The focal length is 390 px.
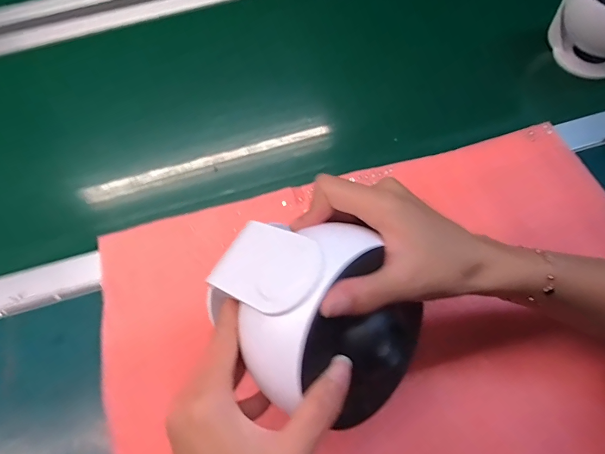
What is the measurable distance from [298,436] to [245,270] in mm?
89

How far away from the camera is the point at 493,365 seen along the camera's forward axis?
333 millimetres

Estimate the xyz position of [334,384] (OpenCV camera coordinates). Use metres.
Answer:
(0.016, 0.078, 0.201)

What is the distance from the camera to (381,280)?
208mm

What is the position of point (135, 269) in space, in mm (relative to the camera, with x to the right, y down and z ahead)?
(-173, 43, 426)

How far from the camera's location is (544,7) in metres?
0.528

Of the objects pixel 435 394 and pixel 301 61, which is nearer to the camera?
pixel 435 394

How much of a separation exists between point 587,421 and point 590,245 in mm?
170

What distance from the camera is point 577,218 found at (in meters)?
0.386

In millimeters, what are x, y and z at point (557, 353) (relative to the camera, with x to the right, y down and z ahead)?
(208, 102, 315)

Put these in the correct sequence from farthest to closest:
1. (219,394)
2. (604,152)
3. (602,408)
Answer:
(604,152) > (602,408) > (219,394)

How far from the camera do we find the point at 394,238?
0.219m

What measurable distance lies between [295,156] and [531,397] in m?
0.348

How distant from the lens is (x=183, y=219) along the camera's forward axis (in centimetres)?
45.3

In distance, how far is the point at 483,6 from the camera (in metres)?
0.613

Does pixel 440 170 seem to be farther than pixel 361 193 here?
Yes

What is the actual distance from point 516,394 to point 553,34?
47.2 cm

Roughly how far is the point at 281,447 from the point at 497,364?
0.745ft

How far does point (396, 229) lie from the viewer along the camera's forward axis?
220 millimetres

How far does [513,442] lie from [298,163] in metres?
0.357

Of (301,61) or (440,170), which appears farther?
(301,61)

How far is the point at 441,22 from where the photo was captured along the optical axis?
0.698 meters

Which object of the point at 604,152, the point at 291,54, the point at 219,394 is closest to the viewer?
the point at 219,394
